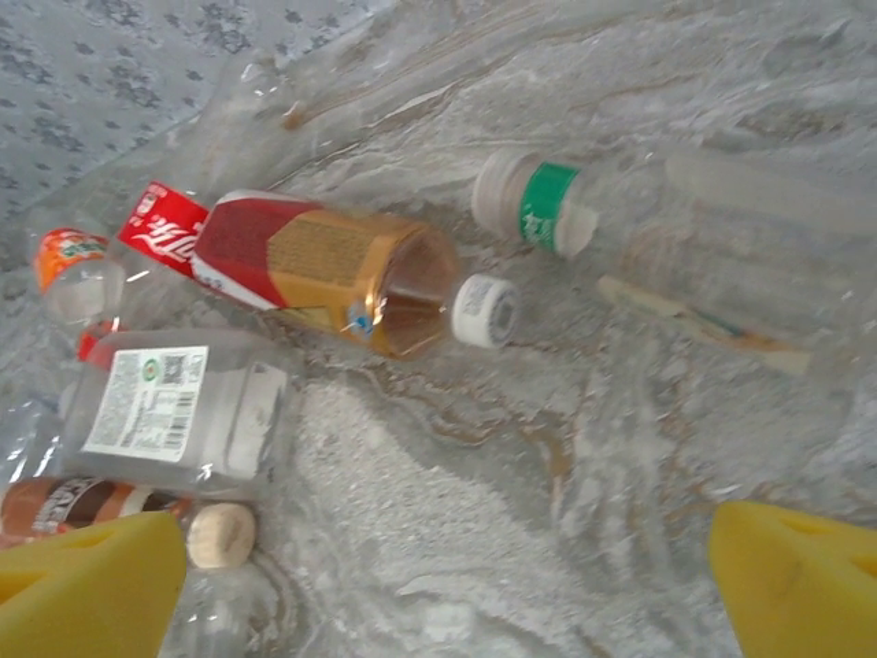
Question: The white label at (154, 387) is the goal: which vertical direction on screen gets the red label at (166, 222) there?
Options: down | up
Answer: down

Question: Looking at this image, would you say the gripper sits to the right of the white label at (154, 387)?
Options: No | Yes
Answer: Yes

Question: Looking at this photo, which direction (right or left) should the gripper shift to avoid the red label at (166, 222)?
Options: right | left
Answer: right

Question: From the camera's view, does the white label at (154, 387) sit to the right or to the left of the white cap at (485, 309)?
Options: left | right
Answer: left

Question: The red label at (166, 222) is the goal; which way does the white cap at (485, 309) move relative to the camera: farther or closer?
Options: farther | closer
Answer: farther

